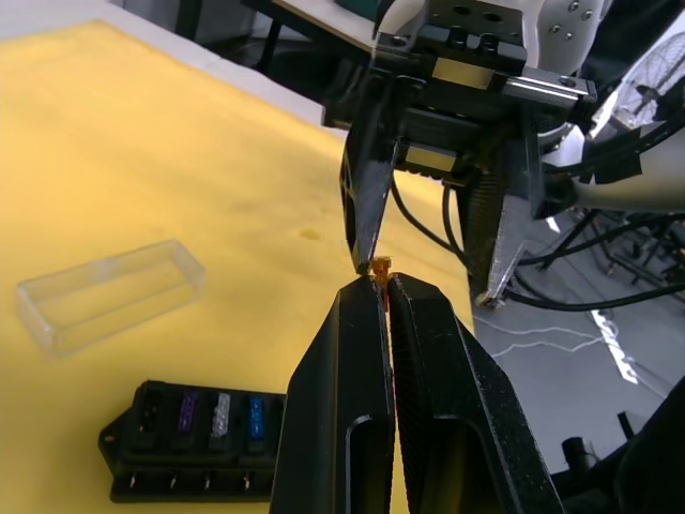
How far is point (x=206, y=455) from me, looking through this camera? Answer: It's roughly 17.8 cm from the lens.
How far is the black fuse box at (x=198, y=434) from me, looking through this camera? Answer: It's roughly 18.2 cm from the lens.
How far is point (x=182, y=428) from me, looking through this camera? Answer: It's roughly 18.1 cm from the lens.
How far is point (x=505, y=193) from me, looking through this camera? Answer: It's roughly 12.1 cm from the lens.
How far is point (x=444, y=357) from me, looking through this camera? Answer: It's roughly 6.6 cm from the lens.
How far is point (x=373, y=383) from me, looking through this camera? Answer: It's roughly 6.2 cm from the lens.
